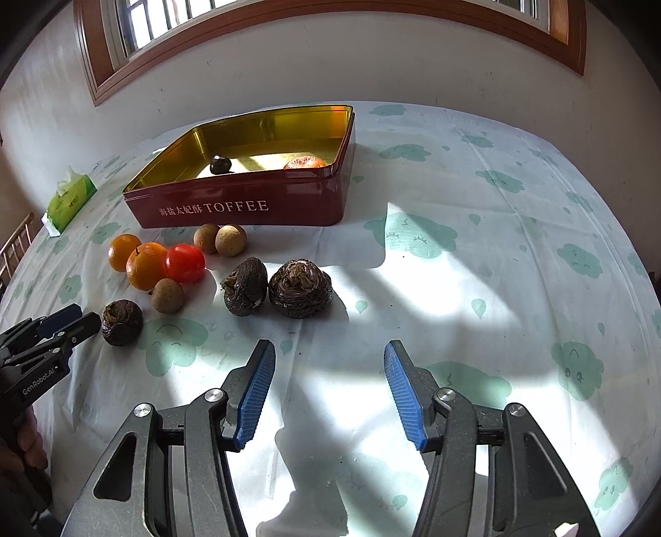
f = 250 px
Query: what's the real distance point 166,325 to point 294,423
Use cm. Just the number.
Result: 11.5
Query: When you look at this picture and think about how far things are from the camera, which would you say is nearer, point 484,101 or point 222,283?
Result: point 222,283
Query: Distance from camera to point 534,174 minus distance to point 166,325: what is it (cm)? Just the number.
Result: 9.0
Query: Could you estimate how far point 288,446 is from the camera (cm)? Just the number.
Result: 10.7
Query: What's the depth of point 270,171 in this frame (cm)? Just the number.
Result: 16.2
Query: How far is point 294,423 from where the picture was taken (cm)? Just the number.
Result: 11.4
Query: How much is the distance from point 288,446 to point 222,283 (cm)? Just the number.
Result: 9.8
